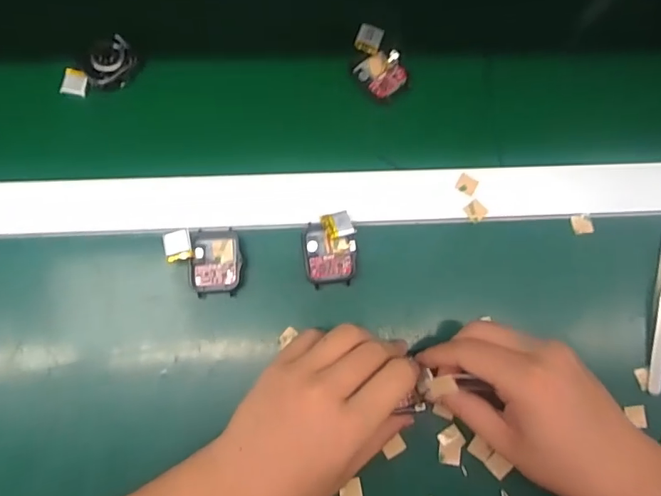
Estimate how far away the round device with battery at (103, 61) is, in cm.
37.2
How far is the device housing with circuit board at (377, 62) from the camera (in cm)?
38.0
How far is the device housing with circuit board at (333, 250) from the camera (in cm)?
34.4
